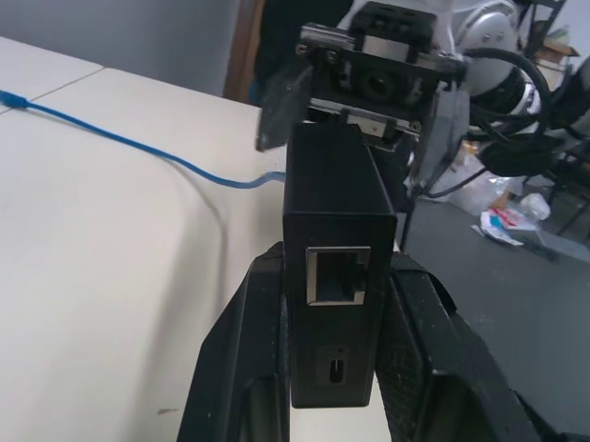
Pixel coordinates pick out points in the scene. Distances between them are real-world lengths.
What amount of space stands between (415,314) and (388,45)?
0.122 m

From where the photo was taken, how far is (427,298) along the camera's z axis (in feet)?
0.228

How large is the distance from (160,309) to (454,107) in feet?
0.602

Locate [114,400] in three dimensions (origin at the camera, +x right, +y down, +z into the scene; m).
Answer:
(-0.081, 0.081, 0.166)

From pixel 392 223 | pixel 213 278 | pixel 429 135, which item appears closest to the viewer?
pixel 392 223

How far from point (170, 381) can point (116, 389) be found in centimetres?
2.4

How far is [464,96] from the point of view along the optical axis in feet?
0.512

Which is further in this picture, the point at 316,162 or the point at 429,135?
the point at 429,135

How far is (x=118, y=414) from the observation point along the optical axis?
162mm

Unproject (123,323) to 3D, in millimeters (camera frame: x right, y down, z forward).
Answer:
(-92, 55, 200)

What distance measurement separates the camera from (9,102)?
1.203 ft

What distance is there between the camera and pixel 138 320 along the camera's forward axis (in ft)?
0.671

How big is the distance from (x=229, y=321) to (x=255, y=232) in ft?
0.774

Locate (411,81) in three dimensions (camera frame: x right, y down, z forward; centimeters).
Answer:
(4.8, -5.7, 15.4)

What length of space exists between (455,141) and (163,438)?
176 mm

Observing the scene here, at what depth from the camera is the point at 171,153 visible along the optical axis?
0.381 meters

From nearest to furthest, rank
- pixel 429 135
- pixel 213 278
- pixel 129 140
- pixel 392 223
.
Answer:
pixel 392 223, pixel 429 135, pixel 213 278, pixel 129 140

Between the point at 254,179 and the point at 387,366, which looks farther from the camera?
the point at 254,179

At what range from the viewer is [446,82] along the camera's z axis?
14.9 cm

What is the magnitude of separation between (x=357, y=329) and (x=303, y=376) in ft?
0.062

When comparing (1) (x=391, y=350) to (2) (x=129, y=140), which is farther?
(2) (x=129, y=140)

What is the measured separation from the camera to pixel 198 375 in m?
0.060

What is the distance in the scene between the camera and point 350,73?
0.159 metres
